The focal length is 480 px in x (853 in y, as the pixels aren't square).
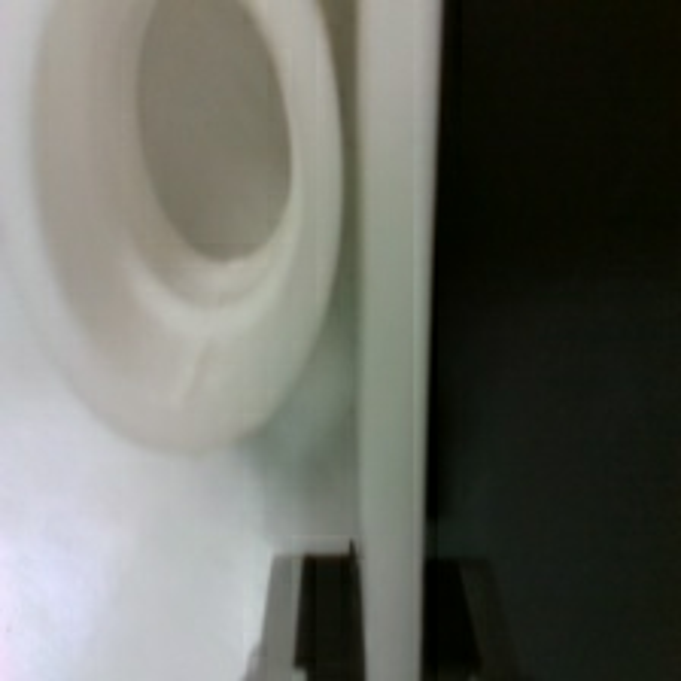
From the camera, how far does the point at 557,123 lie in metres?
0.09

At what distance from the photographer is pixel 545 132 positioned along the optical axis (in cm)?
9.1

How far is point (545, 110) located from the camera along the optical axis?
0.298ft

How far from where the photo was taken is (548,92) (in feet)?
0.30
